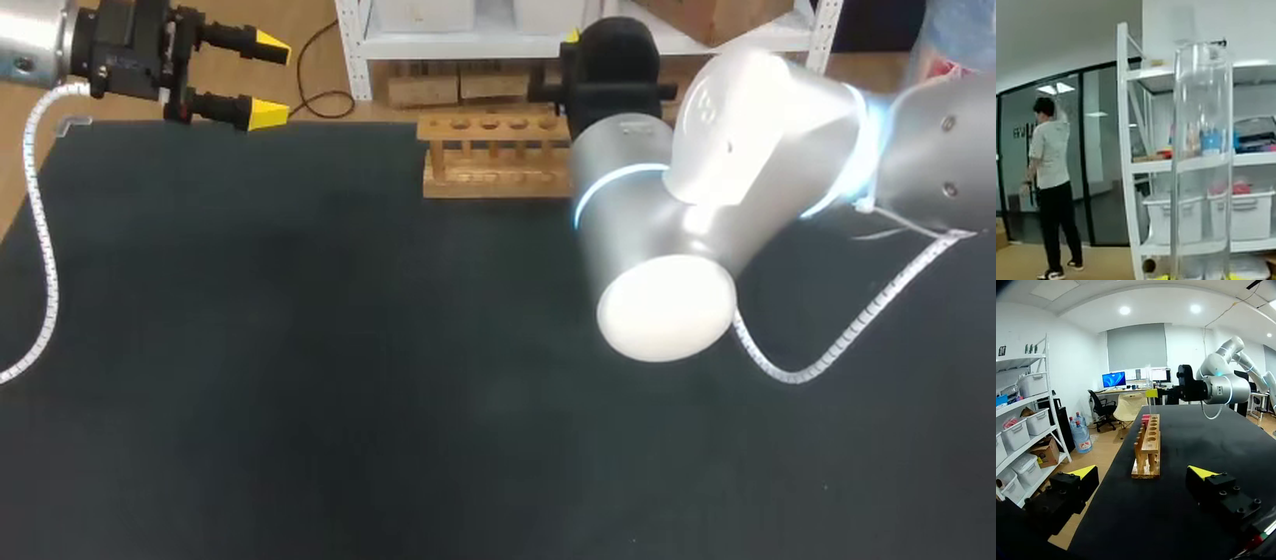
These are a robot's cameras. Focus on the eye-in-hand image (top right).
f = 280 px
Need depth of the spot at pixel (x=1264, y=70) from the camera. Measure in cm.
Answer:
135.5 cm
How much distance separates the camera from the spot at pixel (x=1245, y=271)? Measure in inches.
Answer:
47.5 in
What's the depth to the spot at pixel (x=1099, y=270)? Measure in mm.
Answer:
2533 mm
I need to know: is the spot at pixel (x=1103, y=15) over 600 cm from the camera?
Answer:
no
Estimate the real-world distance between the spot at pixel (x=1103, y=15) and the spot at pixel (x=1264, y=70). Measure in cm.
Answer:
227.1 cm
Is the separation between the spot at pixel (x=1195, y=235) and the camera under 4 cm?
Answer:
no
